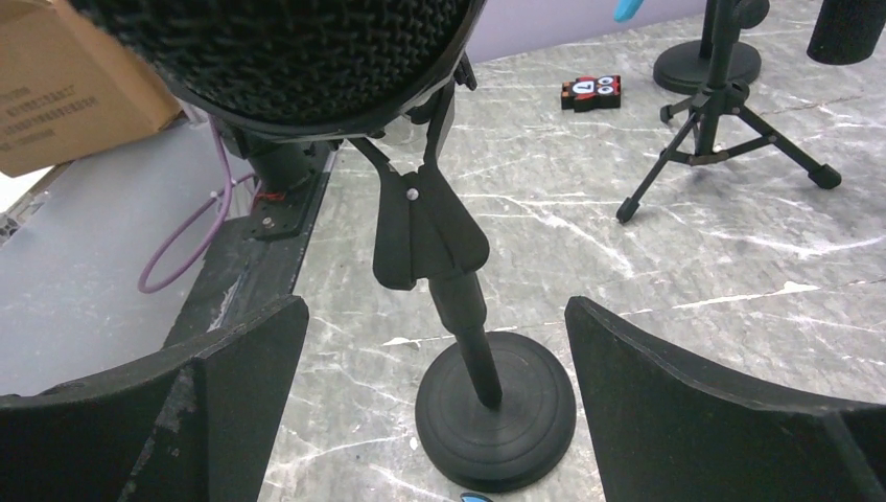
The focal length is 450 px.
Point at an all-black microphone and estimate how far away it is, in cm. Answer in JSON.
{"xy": [850, 23], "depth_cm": 31.0}
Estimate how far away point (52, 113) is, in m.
0.745
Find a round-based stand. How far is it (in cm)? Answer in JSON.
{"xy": [493, 449], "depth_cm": 28.6}
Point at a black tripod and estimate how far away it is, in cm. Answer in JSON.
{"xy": [718, 99], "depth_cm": 37.0}
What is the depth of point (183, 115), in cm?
82.2
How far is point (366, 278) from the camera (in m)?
0.435
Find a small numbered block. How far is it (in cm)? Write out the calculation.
Pixel: (591, 93)
Opposite edges: (562, 95), (620, 93)
Size in the image = √((620 − 562)² + (95 − 93)²) = 58 px
Actual size ≈ 6.8 cm
Distance from the camera = focal length × actual size / size in the image = 450 × 6.8 / 58 = 52.8 cm
